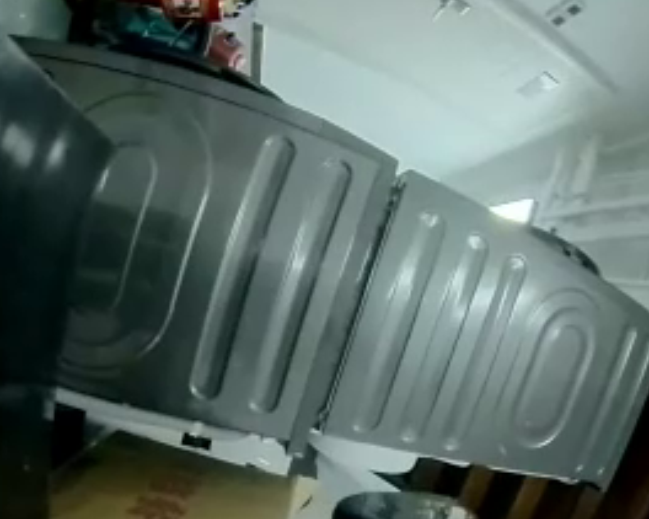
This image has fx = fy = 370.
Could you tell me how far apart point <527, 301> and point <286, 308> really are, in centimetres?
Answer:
The distance is about 45.0 centimetres.
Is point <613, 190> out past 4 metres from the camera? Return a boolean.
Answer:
false
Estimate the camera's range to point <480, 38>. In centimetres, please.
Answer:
I'd estimate 197.1 centimetres.
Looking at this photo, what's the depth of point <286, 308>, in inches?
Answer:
That's 22.5 inches.
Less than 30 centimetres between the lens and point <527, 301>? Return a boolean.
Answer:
false
